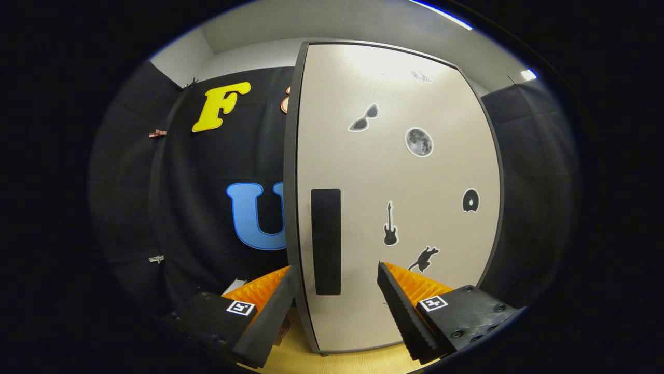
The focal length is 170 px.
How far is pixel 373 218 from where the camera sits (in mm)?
210

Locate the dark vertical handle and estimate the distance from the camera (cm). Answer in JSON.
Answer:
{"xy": [326, 241], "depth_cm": 20.5}

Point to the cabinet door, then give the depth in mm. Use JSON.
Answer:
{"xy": [394, 208], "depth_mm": 211}

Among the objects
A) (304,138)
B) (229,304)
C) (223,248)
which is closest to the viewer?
(229,304)

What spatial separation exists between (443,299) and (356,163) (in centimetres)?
18.7

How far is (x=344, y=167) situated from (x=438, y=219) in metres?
0.16

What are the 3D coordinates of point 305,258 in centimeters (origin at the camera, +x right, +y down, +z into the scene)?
(-4.1, 9.6, 20.4)

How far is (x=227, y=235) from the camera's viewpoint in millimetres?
633

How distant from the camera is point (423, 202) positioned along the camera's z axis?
0.21 meters

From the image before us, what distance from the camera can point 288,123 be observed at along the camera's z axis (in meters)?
0.20

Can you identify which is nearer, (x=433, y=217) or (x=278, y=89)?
(x=433, y=217)

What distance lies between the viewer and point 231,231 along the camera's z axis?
2.093 feet

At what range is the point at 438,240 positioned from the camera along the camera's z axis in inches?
8.47

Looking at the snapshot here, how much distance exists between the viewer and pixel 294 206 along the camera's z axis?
20.2 centimetres

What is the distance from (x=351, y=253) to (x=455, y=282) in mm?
229

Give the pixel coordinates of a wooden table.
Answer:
[332, 360]

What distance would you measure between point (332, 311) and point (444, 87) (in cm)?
50.7

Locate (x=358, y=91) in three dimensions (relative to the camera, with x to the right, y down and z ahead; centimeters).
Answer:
(3.2, -17.6, 21.1)

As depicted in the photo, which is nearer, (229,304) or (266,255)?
(229,304)

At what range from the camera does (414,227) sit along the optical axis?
0.21 metres
